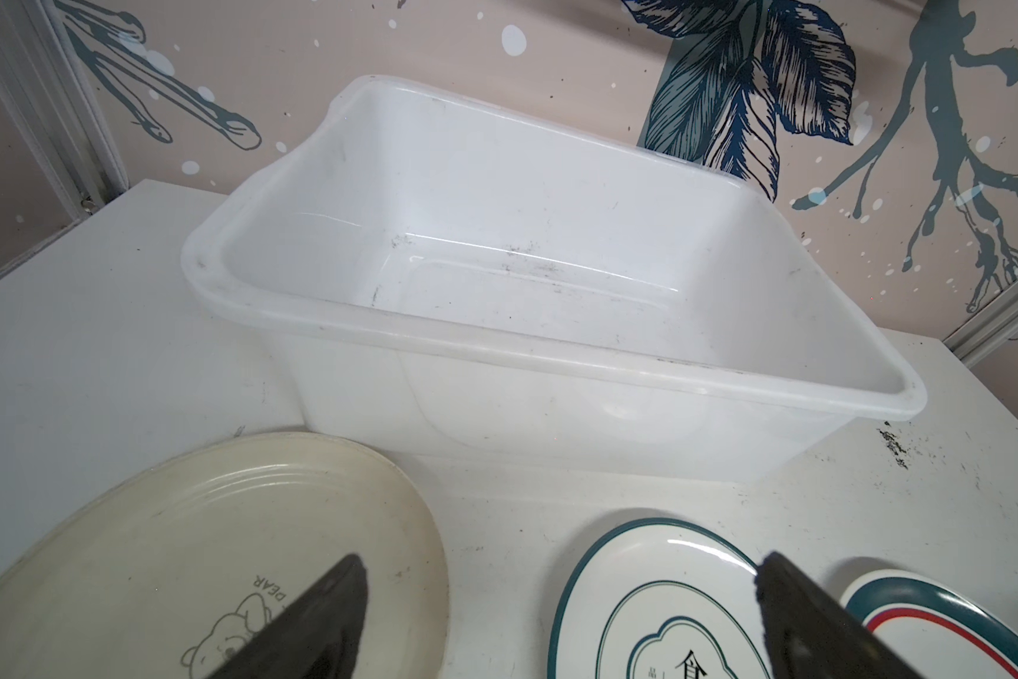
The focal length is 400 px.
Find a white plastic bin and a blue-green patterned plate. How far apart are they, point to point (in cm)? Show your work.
White plastic bin: pixel (509, 288), depth ~ 44.4 cm
Blue-green patterned plate: pixel (948, 639), depth ~ 30.7 cm
Difference across the image ~ 45.0 cm
Depth difference = 44.4 - 30.7 = 13.7 cm
Straight-line distance = sqrt(difference across the image**2 + depth difference**2) = sqrt(45.0**2 + 13.7**2) = 47.0 cm
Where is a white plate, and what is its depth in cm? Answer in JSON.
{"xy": [147, 587], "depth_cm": 20.1}
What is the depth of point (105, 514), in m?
0.20
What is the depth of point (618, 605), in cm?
25.6
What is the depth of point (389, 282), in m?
0.40
